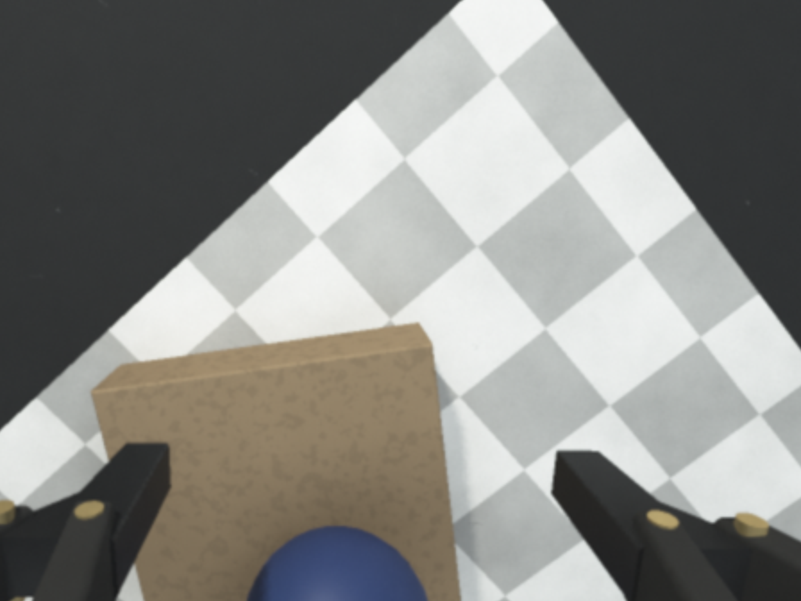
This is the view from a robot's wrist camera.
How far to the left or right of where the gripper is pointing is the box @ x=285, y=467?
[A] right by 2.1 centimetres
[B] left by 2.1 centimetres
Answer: [B] left by 2.1 centimetres
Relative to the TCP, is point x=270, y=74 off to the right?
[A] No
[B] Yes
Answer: [A] No
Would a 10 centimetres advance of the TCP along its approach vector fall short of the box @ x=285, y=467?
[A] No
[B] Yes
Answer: [A] No
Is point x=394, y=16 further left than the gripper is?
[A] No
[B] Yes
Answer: [A] No
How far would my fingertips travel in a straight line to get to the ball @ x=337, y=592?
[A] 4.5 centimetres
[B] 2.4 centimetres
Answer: [A] 4.5 centimetres
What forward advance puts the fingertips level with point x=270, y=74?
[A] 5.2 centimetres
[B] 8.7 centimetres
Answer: [B] 8.7 centimetres
